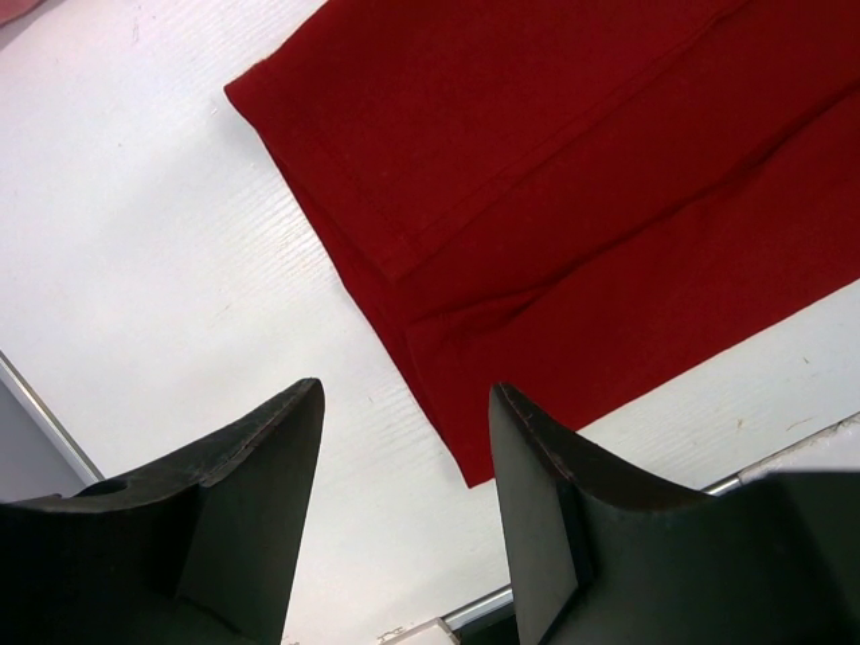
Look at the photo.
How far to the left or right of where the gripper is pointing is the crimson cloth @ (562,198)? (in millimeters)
right: 75
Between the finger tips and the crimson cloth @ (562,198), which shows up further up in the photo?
the crimson cloth @ (562,198)
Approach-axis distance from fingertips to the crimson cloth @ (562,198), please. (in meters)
0.141
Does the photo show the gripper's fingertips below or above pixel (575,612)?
above
